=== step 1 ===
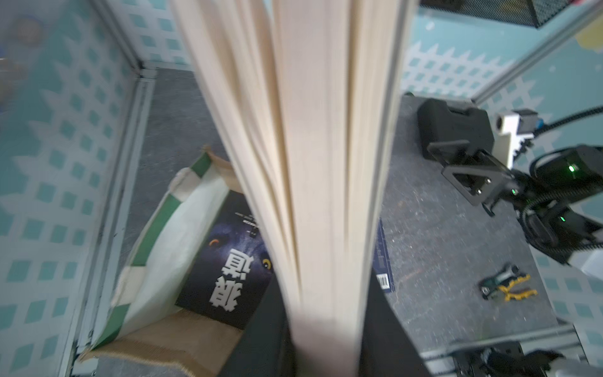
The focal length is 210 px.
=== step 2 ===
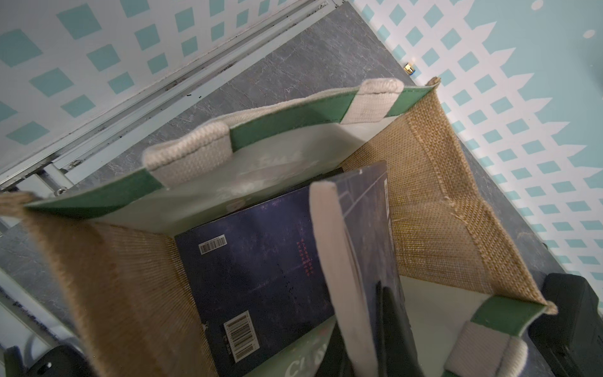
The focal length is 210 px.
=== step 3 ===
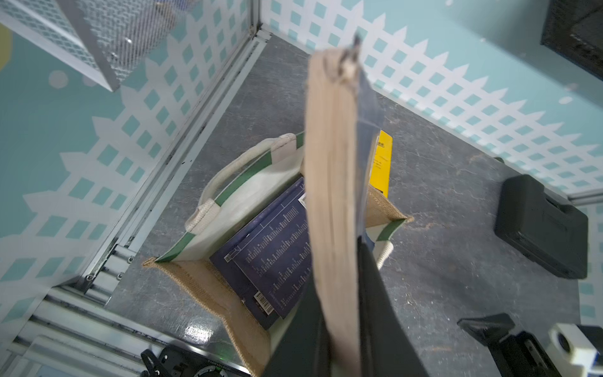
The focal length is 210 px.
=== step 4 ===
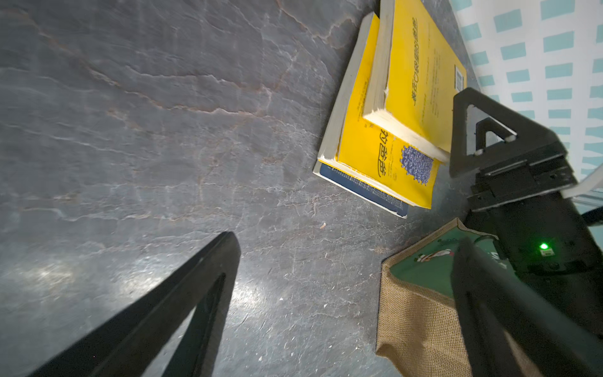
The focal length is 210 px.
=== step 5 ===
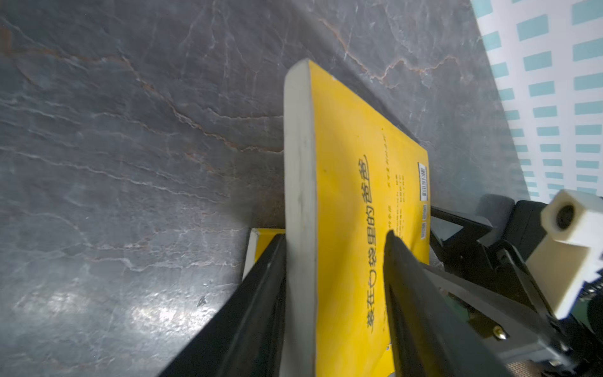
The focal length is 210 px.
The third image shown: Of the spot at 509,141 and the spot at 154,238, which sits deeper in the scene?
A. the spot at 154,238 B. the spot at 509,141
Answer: B
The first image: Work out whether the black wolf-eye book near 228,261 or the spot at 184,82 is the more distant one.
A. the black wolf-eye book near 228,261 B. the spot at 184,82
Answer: B
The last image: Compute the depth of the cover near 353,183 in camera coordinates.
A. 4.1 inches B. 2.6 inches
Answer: A
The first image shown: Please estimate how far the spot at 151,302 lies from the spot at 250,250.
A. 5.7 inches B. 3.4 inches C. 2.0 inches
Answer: A
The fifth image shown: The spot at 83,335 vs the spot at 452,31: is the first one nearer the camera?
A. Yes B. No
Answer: A
